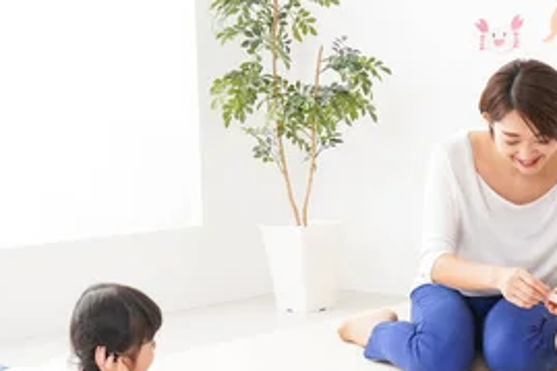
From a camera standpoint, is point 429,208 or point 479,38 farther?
point 479,38

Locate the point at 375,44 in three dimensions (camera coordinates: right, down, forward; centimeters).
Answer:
(35, -51, 465)

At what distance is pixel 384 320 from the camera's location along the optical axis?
11.5ft

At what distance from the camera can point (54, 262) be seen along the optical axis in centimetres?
418

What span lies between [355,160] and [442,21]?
648mm

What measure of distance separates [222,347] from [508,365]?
922 mm

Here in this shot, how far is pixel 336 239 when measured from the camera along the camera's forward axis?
4473mm

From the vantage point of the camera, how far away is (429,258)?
3.19 metres

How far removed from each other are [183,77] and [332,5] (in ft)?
1.97

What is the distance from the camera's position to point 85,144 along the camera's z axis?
463cm

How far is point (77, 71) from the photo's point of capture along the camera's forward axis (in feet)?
15.0

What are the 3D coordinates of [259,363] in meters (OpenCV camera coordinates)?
(-0.05, 0.47, 3.42)

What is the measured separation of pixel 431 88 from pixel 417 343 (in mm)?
1539

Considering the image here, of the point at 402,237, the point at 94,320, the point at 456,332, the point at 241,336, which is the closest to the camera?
the point at 94,320

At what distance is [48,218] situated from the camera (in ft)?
14.9

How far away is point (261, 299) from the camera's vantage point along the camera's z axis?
185 inches

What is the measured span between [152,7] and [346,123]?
2.83 ft

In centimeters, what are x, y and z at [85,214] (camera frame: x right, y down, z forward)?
(-69, 10, 465)

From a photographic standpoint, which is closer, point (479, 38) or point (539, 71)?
point (539, 71)

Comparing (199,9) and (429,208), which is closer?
(429,208)

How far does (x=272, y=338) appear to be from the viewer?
148 inches

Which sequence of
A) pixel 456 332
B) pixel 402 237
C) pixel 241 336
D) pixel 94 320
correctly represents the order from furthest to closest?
pixel 402 237 → pixel 241 336 → pixel 456 332 → pixel 94 320

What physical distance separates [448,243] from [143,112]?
182 cm
